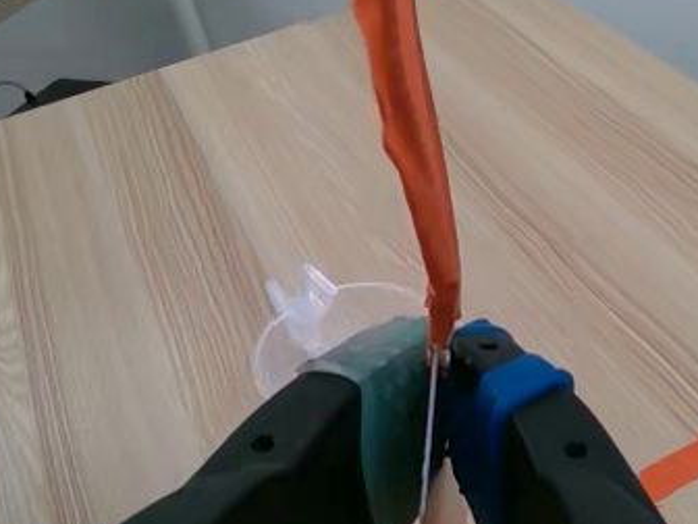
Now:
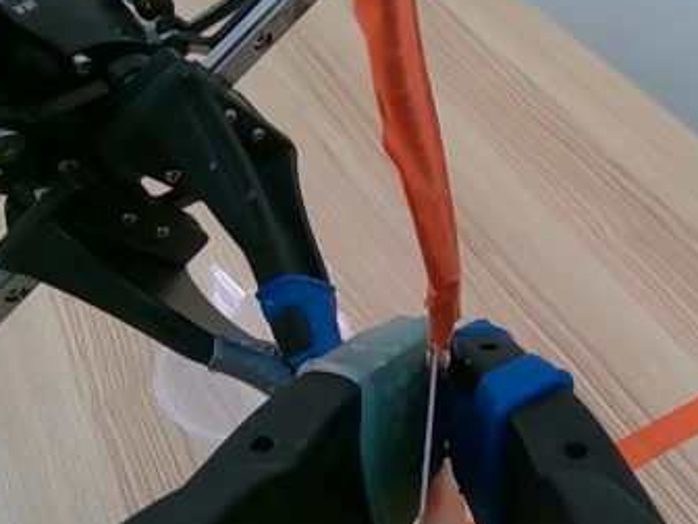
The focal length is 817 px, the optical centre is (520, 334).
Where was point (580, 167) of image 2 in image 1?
[662, 171]
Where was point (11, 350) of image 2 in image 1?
[119, 363]
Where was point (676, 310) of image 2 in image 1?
out of view
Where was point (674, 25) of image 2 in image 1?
out of view
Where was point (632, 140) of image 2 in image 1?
out of view
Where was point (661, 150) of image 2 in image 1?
out of view
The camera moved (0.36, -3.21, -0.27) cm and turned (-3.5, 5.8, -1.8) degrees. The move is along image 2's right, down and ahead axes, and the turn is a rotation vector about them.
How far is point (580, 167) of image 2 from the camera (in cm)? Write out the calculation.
In image 1: (662, 171)
Lens distortion: small
With the camera's turn undone = (662, 171) rotated by (3.5, -5.8, 1.8) degrees = (585, 124)
Shift in y = 124 - 167 = -43 px
Pixels from centre = 124 - 334 = -210 px
Depth = (focal length · move down - pixels from centre · move ahead) / shift = (817 · (-3.21) - (-210) · (-0.27)) / (-43) = (-2622.57 - 56.7) / (-43) = -2679.27 / (-43) = 62.3 cm
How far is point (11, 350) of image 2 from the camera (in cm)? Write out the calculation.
In image 1: (119, 363)
Lens distortion: too large to triangulate
Depth ≈ 51.0 cm
